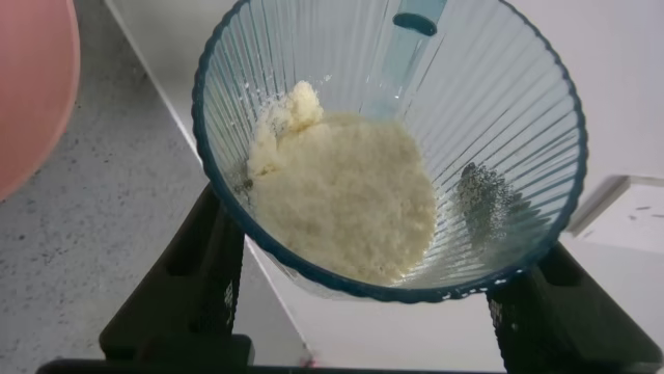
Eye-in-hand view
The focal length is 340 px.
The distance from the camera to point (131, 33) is 258 mm.
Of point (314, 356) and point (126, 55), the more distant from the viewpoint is point (314, 356).
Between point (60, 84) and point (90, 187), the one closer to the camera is point (60, 84).
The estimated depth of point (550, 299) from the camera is 73 mm.
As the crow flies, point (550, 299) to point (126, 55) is 306 mm.
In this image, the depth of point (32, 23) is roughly 141 mm.
